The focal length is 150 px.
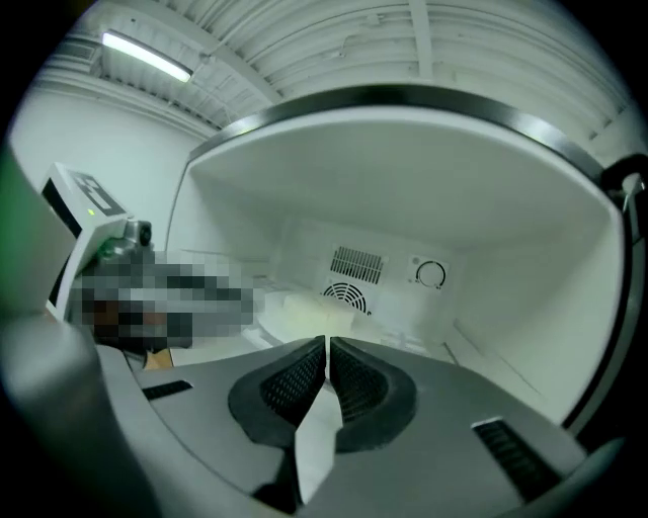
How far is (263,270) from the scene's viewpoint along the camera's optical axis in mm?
523

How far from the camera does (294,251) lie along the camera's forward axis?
0.523m

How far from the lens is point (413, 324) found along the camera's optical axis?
385 millimetres

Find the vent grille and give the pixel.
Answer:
(356,264)

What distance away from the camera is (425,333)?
0.371m

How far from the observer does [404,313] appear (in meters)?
0.394

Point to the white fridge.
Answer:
(305, 192)

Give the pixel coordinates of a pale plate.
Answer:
[267, 315]

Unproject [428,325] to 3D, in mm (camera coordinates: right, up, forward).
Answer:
(292, -188, 369)

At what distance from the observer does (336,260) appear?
46.4 cm

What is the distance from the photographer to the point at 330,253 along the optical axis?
472 millimetres

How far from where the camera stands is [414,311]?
384mm
